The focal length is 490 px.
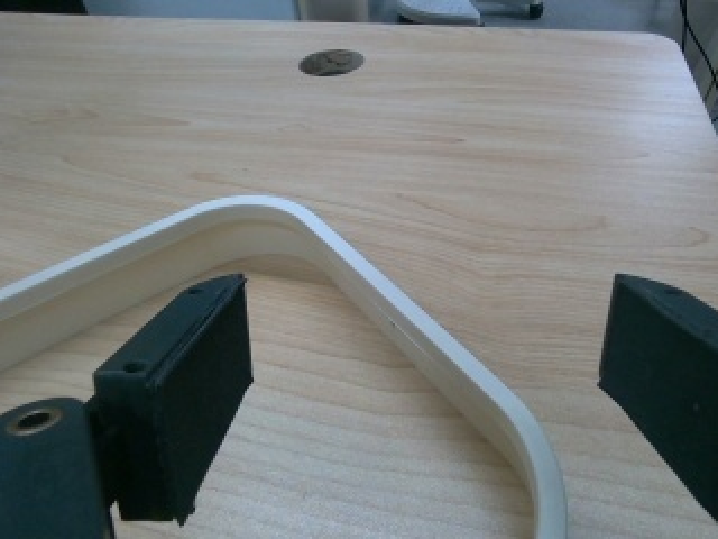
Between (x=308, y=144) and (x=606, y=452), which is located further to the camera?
(x=308, y=144)

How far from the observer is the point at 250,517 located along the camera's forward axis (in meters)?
0.144

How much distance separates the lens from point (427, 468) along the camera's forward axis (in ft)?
0.488

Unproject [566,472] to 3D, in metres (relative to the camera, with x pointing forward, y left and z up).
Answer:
(0.143, -0.063, -0.061)

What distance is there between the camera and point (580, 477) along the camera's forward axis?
14.2 centimetres

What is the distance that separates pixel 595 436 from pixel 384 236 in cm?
11.9

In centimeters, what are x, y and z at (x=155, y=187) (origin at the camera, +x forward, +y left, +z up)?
(27.1, 11.0, 4.5)

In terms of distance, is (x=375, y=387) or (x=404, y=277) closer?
(x=375, y=387)

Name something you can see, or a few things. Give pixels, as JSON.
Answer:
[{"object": "ring", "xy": [281, 221]}]

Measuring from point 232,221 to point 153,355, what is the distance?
0.137m

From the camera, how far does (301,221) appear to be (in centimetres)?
19.0

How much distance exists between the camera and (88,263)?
0.181 meters

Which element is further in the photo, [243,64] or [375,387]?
[243,64]

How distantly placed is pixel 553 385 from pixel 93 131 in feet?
1.034

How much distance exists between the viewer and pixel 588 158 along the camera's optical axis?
0.832 ft

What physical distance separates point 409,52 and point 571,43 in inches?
4.79

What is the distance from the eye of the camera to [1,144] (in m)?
0.321

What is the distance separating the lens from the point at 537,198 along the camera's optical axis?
23.4cm
